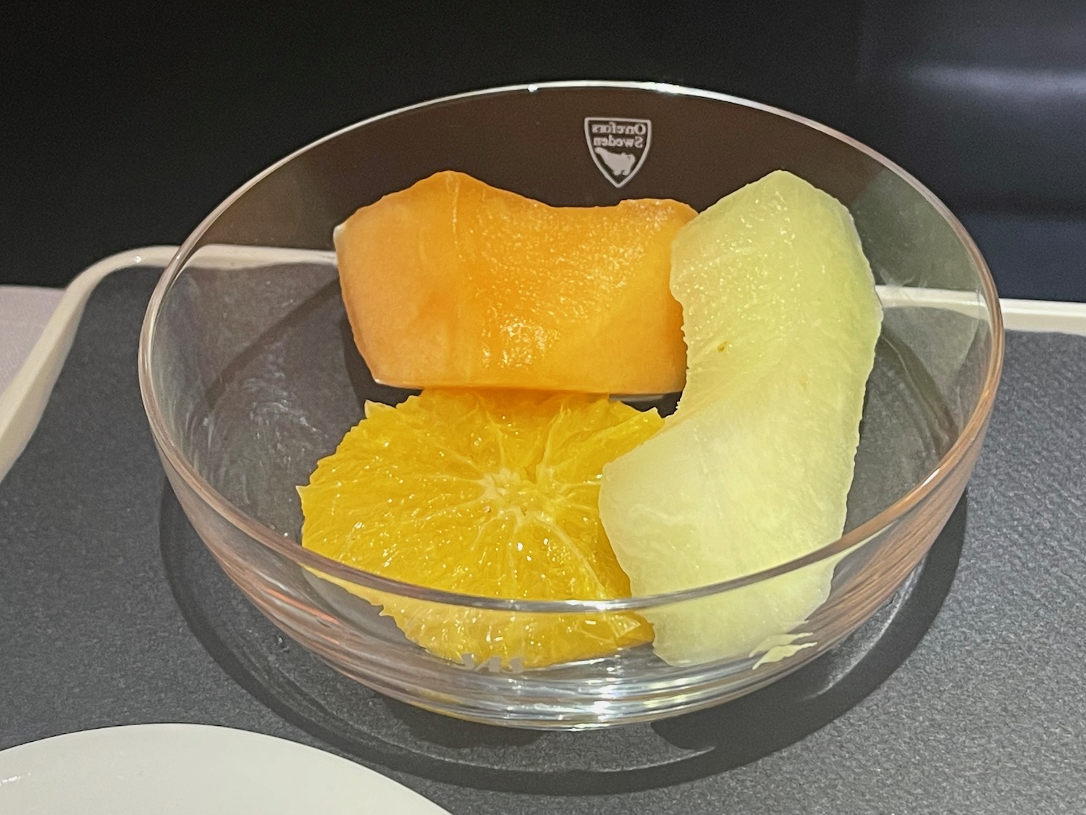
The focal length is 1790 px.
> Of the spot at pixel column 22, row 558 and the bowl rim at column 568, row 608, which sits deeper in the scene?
The spot at pixel column 22, row 558.
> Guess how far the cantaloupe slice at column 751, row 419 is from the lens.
0.257 m.
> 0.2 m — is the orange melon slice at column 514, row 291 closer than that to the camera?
No.
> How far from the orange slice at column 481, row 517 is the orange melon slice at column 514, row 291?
0.042 m.
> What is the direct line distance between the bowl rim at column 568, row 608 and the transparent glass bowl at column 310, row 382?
0.100 m.
